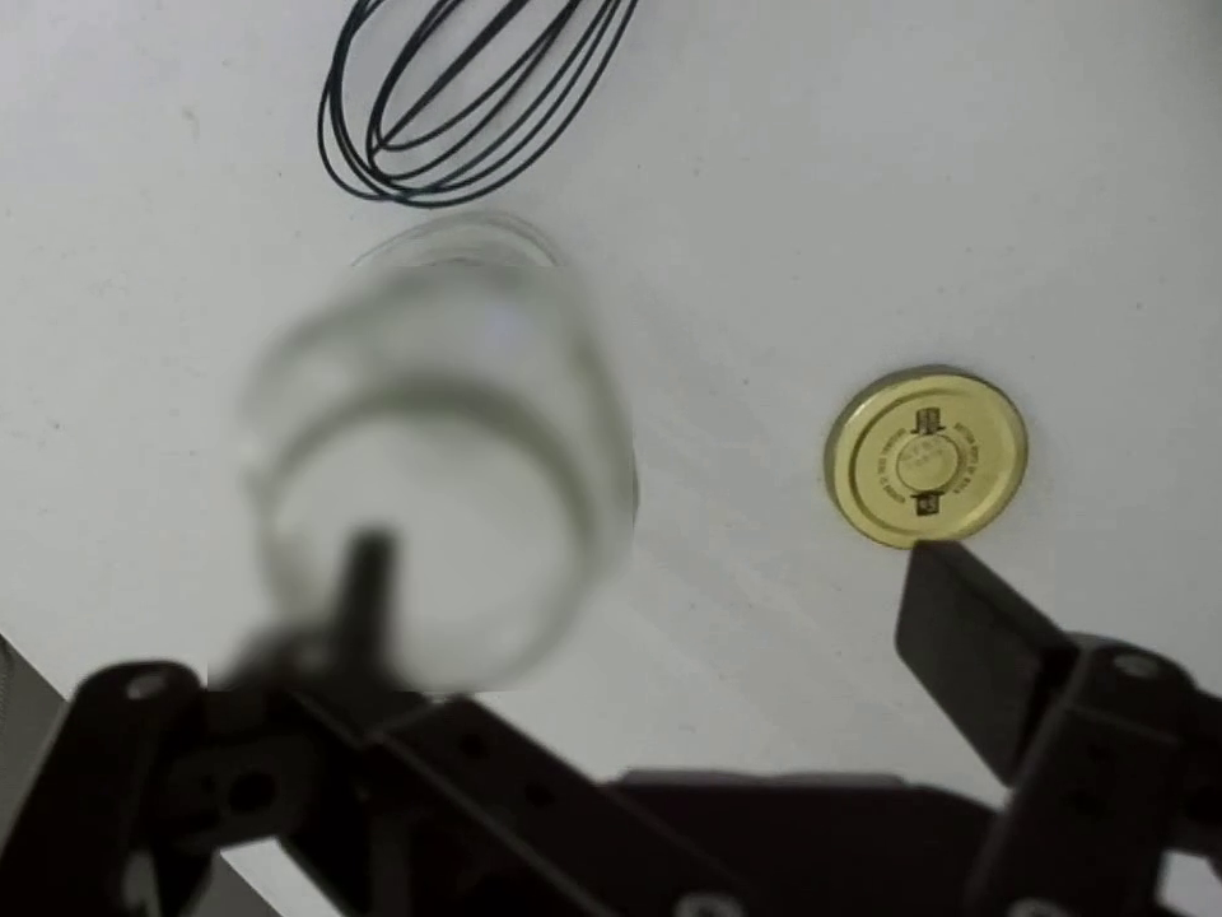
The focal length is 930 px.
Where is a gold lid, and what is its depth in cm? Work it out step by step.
Position in the image: (928, 437)
Edges: (826, 474), (1027, 438)
Apparent span = sqrt((1027 - 826)**2 + (474 - 438)**2) = 204 px
Real span ~ 6.7 cm
Distance = focal length * real span / apparent span = 930 * 6.7 / 204 = 30.5 cm
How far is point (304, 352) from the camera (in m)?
0.327
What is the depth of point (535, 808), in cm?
8.3
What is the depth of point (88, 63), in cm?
30.2
